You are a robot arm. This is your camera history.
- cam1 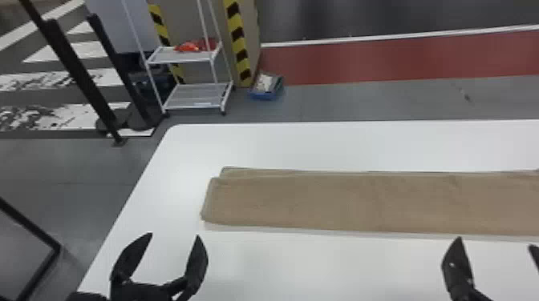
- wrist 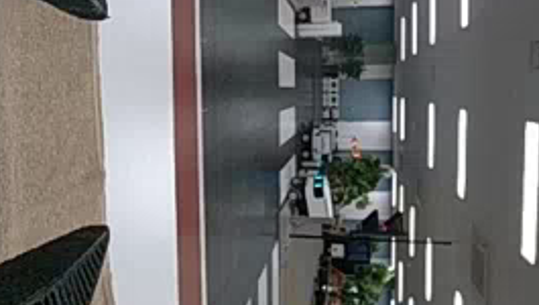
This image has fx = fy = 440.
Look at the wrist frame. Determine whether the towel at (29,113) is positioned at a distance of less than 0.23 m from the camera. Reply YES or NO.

NO

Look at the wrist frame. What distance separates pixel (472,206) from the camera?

~5.87 m

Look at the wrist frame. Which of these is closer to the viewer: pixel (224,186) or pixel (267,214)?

pixel (224,186)

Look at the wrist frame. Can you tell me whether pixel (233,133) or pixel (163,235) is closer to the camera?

pixel (163,235)

